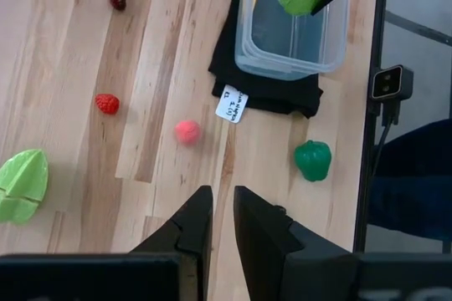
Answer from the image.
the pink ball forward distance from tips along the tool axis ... 223 mm
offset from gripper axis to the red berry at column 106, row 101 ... left 121 mm; up 5 mm
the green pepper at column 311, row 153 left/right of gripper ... right
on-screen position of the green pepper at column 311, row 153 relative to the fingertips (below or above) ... above
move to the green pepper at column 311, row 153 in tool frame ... right 133 mm; down 67 mm; forward 240 mm
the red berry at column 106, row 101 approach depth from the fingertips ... 214 mm
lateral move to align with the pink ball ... left 30 mm
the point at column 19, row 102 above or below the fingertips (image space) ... above
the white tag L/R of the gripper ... right
